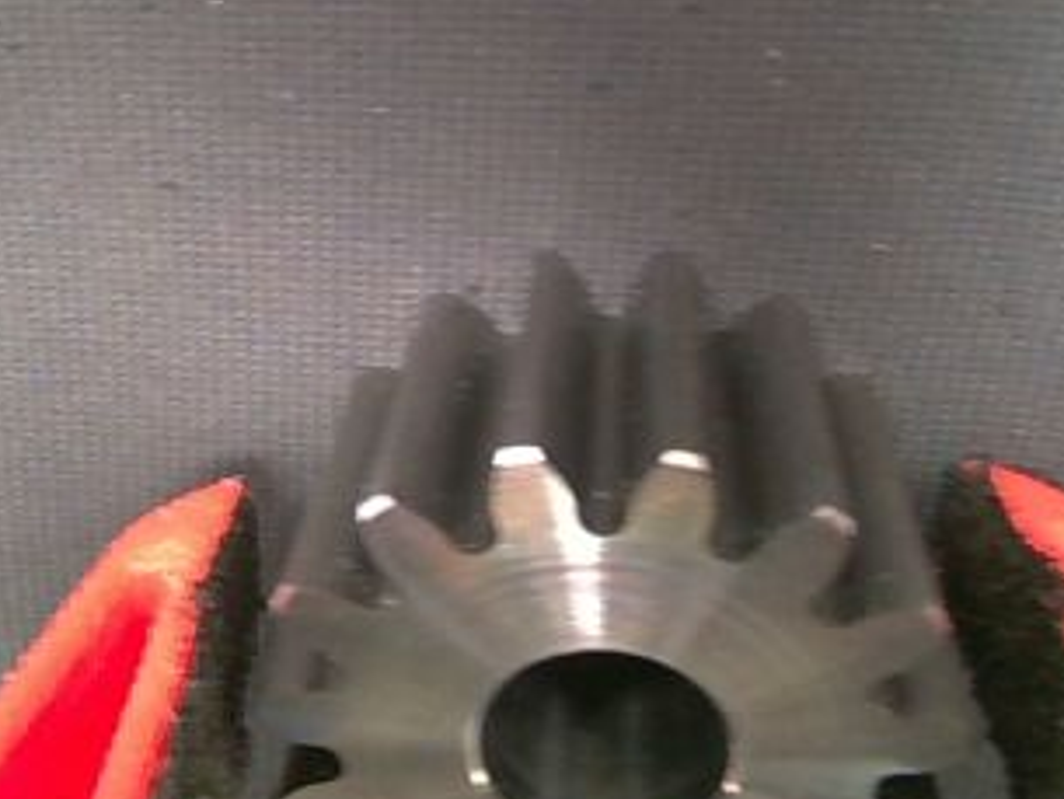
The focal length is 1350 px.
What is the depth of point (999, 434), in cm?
9.5
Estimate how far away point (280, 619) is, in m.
0.077
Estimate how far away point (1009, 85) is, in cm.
8.5
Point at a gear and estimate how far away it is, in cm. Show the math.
Pixel: (594, 514)
Edges: (284, 738), (916, 536)
Size in the image = sqrt((916 - 284)^2 + (738 - 536)^2) = 663 px
Physical size: about 3.9 cm
Depth = focal length * physical size / size in the image = 1350 * 3.9 / 663 = 7.9 cm
